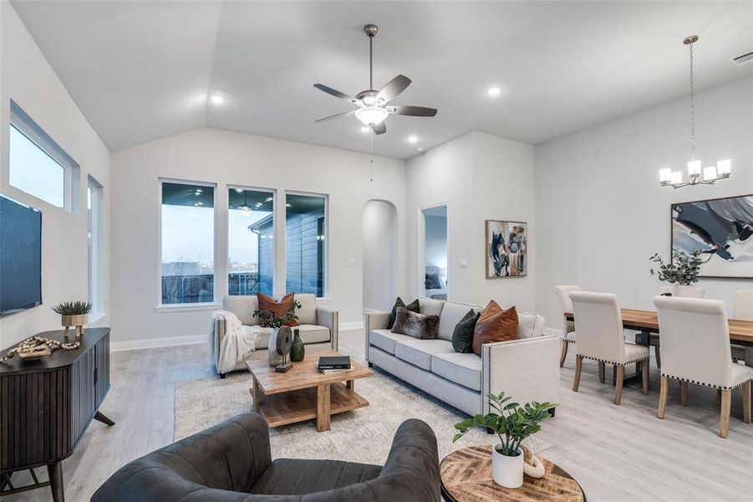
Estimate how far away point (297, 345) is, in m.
3.291
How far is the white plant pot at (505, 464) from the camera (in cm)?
142.5
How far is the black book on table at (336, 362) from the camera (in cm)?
308.4
